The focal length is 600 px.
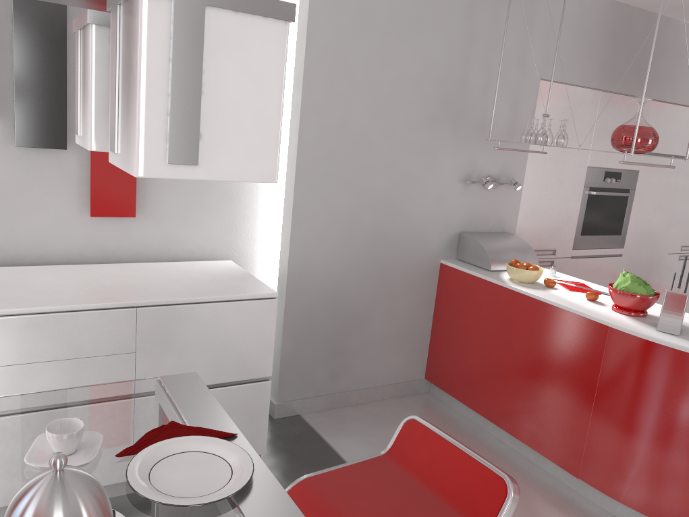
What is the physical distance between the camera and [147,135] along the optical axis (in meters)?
0.38

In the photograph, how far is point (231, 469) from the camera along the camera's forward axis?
1.07 metres

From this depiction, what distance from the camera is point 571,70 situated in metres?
3.88

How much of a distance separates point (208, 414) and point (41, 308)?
47.8 inches

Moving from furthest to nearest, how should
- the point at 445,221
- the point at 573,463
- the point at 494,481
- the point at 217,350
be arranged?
the point at 445,221 → the point at 573,463 → the point at 217,350 → the point at 494,481

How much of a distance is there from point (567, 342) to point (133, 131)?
2837 mm

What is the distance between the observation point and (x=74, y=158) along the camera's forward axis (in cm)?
272

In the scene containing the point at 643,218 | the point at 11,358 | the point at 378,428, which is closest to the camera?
the point at 11,358

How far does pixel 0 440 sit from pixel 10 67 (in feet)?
6.49

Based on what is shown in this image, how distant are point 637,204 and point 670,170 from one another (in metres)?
0.43

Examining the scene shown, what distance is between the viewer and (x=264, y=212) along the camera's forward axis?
3.25 metres

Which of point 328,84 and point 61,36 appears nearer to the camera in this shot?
point 61,36

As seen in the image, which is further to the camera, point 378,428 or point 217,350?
point 378,428

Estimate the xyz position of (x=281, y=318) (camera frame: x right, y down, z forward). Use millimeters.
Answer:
(-345, 329, 3256)

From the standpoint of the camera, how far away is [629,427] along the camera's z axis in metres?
2.64

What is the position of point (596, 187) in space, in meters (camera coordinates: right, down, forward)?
(1.80, -0.51, 4.28)

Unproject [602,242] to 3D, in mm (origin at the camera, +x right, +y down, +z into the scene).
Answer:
(1921, -118, 4461)

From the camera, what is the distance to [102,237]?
2861mm

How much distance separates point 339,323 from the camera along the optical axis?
3.42 meters

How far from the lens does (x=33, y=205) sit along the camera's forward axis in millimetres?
2681

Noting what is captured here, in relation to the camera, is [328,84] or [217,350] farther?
[328,84]

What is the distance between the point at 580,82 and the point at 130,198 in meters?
2.93

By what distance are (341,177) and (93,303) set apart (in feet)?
4.78
